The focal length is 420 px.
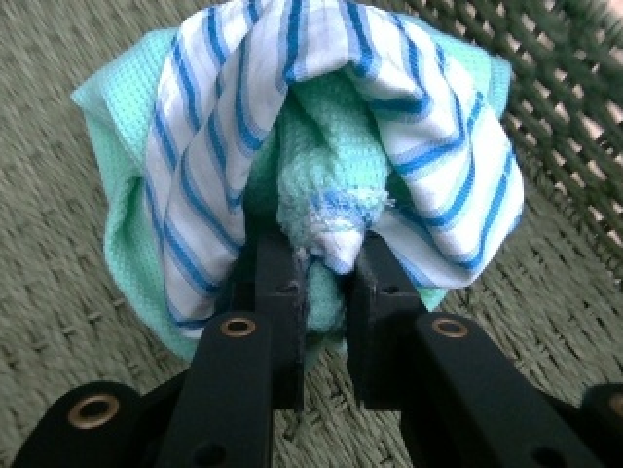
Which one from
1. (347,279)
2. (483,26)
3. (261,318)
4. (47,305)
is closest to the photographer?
(261,318)

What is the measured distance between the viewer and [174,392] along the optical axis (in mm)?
65

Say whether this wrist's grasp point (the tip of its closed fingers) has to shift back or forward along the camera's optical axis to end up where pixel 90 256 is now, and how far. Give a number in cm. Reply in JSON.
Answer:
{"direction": "forward", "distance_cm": 4.7}

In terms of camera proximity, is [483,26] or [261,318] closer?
[261,318]

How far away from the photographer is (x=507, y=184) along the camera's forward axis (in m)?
0.10

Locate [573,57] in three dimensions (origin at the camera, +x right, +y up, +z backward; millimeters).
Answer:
(89, 61, -151)

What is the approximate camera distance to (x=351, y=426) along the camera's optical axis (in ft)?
0.52

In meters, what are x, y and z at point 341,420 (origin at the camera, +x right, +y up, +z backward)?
(0.011, -0.069, -0.158)

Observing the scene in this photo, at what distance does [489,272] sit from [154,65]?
0.15m

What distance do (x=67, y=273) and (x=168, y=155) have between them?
0.313 ft

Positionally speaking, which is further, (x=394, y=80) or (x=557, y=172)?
(x=557, y=172)

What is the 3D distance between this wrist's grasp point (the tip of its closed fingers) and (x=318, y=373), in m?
0.07

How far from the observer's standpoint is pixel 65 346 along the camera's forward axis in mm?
151

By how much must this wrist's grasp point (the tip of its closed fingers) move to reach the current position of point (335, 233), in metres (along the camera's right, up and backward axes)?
(0.004, 0.008, 0.026)

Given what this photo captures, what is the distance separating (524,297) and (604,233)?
4.2 centimetres

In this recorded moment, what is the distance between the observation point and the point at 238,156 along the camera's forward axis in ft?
0.27

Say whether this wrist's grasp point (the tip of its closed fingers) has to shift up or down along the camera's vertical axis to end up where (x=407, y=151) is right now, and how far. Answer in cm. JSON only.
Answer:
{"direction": "up", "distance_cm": 2.4}

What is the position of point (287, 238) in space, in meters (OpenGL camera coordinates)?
(-0.006, -0.001, -0.096)

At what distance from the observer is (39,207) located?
16.4cm

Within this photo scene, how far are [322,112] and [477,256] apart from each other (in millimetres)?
47

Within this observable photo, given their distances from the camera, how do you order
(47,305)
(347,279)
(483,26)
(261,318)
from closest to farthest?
(261,318) < (347,279) < (47,305) < (483,26)

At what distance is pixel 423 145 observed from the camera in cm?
8.6

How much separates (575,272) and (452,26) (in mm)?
117

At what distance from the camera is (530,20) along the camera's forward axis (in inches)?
6.16

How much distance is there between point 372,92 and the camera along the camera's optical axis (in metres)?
0.08

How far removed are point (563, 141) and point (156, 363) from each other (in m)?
0.18

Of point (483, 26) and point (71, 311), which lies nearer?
point (71, 311)
